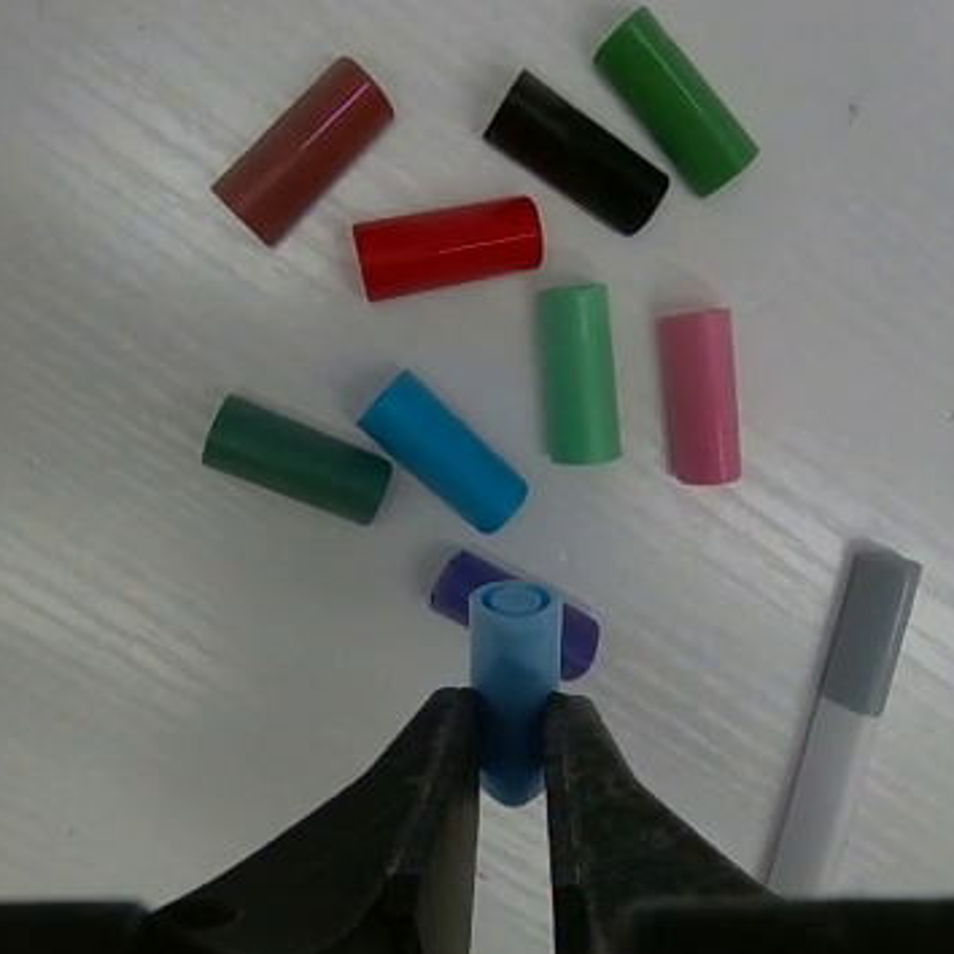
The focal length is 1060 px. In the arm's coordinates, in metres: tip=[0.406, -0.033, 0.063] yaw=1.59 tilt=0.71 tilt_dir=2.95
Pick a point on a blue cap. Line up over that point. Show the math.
Blue cap: at (424, 435)
Where the gripper would land: (513, 712)
Gap right in the picture ≈ -0.009 m
Gap up in the picture ≈ 0.037 m
Picture right, in the arm's axes = (cos(yaw), sin(yaw)) = (cos(1.59), sin(1.59)) = (-0.019, 1.000)
Picture up, in the arm's axes = (-sin(yaw), cos(yaw)) = (-1.000, -0.019)
Move = gap right * picture right + gap up * picture up = -0.009 * (-0.019, 1.000) + 0.037 * (-1.000, -0.019) = (-0.037, -0.010) m
Target = tip + move = (0.406, -0.033) + (-0.037, -0.010) = (0.369, -0.043) m
Length of the move = sqrt((-0.037)^2 + (-0.010)^2) = 0.038 m
Lined up already (within 0.02 m)? 0.038 >= 0.02, so no
